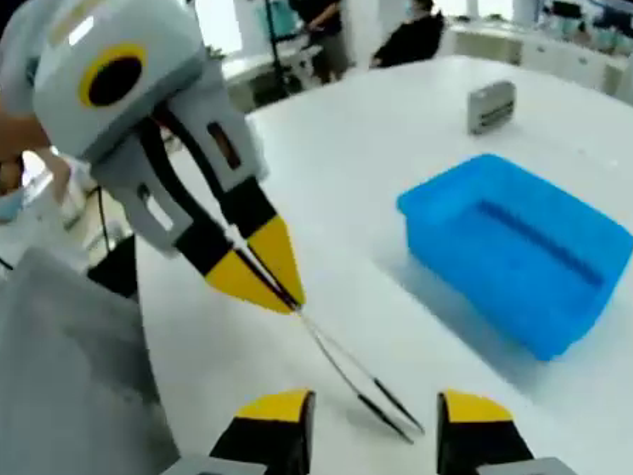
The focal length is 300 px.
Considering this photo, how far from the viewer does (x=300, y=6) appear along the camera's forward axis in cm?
188.7

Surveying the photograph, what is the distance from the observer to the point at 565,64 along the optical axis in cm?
145.1

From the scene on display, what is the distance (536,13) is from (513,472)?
6173 mm

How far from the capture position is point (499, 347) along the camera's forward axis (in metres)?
0.168

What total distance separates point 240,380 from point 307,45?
251.8 cm

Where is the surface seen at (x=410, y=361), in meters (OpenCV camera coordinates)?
(0.061, 0.084, 0.183)

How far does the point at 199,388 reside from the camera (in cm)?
20.6

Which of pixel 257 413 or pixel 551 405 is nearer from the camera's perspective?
pixel 257 413

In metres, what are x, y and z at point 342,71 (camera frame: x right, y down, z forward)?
(0.174, -1.475, 2.371)

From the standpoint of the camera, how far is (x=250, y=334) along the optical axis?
0.234 meters

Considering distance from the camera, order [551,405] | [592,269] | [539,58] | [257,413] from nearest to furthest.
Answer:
1. [257,413]
2. [551,405]
3. [592,269]
4. [539,58]

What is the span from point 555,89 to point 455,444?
853 millimetres

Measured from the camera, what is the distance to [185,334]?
9.88 inches

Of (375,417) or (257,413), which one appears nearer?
(257,413)

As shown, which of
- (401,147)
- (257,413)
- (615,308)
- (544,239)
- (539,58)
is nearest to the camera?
(257,413)

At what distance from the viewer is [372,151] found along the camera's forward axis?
40.9 centimetres

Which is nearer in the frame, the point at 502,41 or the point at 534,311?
the point at 534,311

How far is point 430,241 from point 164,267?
29.9 cm

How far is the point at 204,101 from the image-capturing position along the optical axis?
0.126 m

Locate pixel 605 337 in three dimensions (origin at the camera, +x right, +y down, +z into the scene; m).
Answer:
(0.210, 0.076, 0.135)

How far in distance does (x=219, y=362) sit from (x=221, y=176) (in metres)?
0.157

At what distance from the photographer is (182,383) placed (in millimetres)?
212

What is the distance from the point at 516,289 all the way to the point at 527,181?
0.425ft
